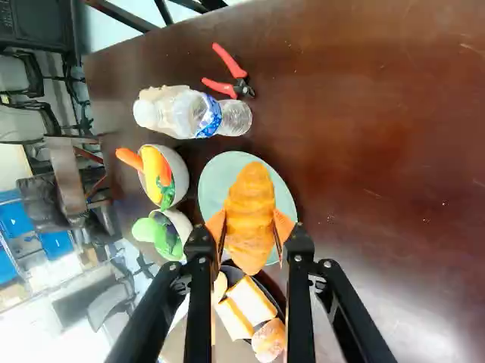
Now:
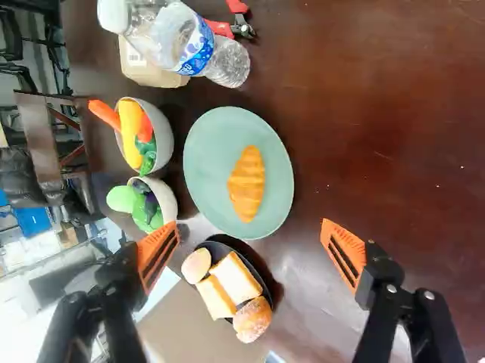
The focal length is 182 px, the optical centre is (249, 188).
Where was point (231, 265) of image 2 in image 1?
[246, 287]
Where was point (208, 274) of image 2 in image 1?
[225, 297]
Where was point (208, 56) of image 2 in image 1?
[218, 124]
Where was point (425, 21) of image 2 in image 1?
[397, 84]
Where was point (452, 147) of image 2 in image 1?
[432, 187]
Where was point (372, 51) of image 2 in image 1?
[354, 109]
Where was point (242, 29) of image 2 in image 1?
[244, 91]
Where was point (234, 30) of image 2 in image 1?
[237, 90]
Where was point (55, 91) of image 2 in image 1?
[74, 123]
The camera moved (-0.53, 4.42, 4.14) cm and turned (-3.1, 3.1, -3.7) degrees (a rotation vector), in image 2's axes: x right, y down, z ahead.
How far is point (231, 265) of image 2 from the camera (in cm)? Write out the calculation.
Same point in image 1: (246, 287)
Lens distortion: small
Corrected for the turn = (246, 287) rotated by (3.1, -3.1, 3.7) degrees = (230, 274)
Shift in y = 274 - 265 = 9 px, too small to triangulate
Depth by eye ≈ 40.5 cm
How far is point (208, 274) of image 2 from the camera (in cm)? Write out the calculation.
Same point in image 1: (225, 297)
Lens distortion: small
Corrected for the turn = (225, 297) rotated by (3.1, -3.1, 3.7) degrees = (209, 283)
Shift in y = 283 - 274 = 9 px, too small to triangulate
Depth by eye ≈ 46.4 cm
